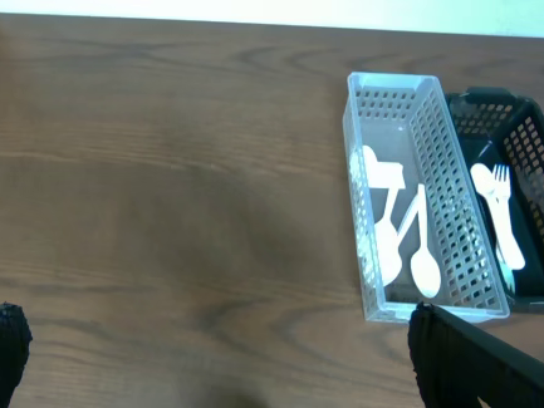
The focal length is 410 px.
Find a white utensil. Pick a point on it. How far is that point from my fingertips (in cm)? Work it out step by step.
Where the fingertips would meet: pixel (209, 326), depth ≈ 9.5 cm
White utensil: pixel (489, 188), depth ≈ 56.4 cm
Forward = object depth - fingertip depth = 56.4 - 9.5 = 46.9 cm
Right of the fingertips ≈ 38.4 cm
Down from the fingertips ≈ -2.5 cm
Distance = sqrt(forward^2 + right^2 + down^2) = sqrt(46.9^2 + 38.4^2 + (-2.5)^2) = 60.7 cm
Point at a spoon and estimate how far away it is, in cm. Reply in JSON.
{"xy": [425, 268], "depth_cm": 50.5}
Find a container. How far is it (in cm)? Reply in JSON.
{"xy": [505, 136], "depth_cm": 58.5}
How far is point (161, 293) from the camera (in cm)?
50.8
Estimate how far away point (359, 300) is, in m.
0.498
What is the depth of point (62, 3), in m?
0.788
